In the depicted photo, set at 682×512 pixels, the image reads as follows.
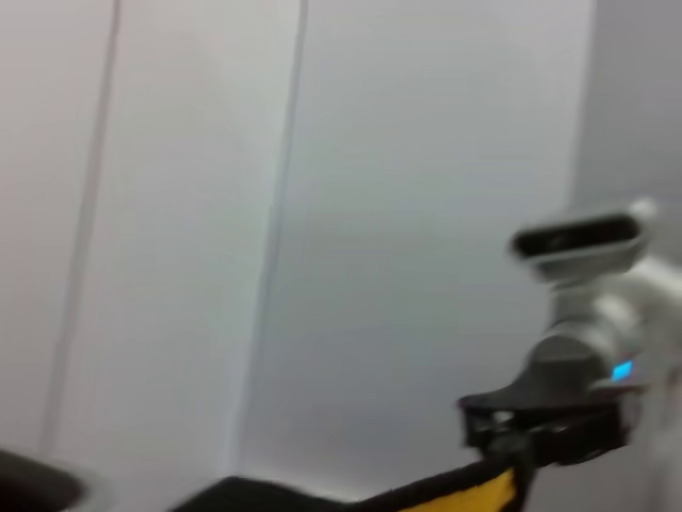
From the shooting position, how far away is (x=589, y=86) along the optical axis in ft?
2.834

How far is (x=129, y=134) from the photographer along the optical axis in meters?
0.594

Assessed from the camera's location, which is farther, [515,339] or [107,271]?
[515,339]

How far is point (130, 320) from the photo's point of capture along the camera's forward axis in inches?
25.64

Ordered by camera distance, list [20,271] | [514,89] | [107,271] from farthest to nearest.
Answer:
[514,89] > [107,271] > [20,271]

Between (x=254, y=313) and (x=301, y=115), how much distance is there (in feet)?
0.947

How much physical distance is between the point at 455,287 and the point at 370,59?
13.01 inches

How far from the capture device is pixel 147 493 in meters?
0.740

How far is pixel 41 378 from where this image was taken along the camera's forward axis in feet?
1.772

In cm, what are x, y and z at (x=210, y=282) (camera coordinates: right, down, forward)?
(-15.2, 2.8, 80.2)

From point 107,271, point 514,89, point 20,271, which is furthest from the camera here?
point 514,89

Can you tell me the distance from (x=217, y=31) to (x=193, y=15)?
52mm

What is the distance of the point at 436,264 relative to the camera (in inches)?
34.86

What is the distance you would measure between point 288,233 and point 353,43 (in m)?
0.275

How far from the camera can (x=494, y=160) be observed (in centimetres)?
86.5

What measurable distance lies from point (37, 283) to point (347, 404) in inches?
19.74

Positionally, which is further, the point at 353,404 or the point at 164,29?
the point at 353,404

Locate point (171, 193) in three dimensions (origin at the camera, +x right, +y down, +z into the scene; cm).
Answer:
(-17.0, -6.9, 67.8)

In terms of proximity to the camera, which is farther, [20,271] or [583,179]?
[583,179]

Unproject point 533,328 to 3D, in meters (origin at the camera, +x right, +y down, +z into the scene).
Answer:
(0.263, 0.091, 0.861)

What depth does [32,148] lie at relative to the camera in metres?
0.483

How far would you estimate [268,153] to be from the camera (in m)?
0.890

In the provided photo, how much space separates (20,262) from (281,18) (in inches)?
19.56
